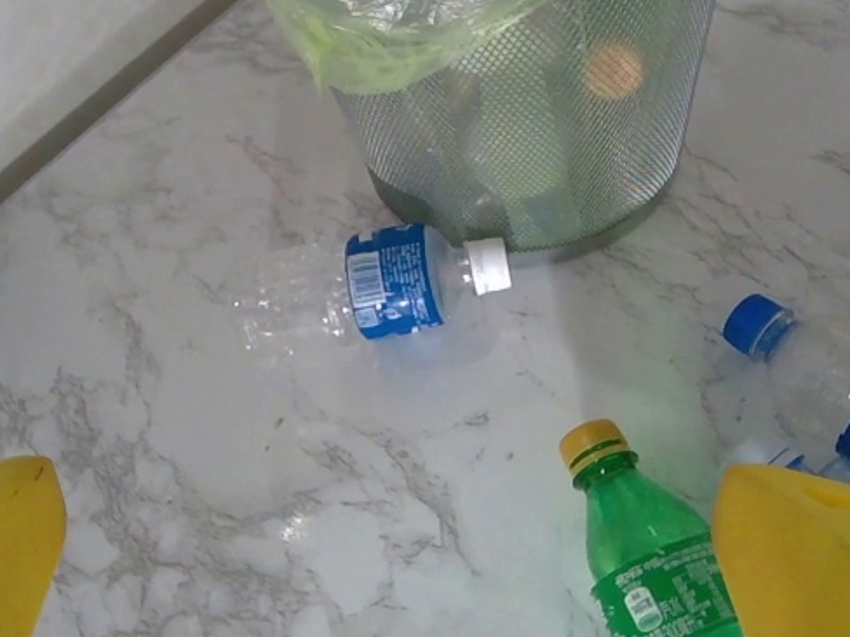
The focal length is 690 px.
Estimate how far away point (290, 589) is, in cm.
34.2
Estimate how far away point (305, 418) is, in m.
0.399
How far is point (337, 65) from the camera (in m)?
0.324
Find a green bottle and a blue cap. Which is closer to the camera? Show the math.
Green bottle: at (661, 594), depth ≈ 25.3 cm
Blue cap: at (755, 328), depth ≈ 33.6 cm
Comparison: 25.3 < 33.6
Closer: green bottle
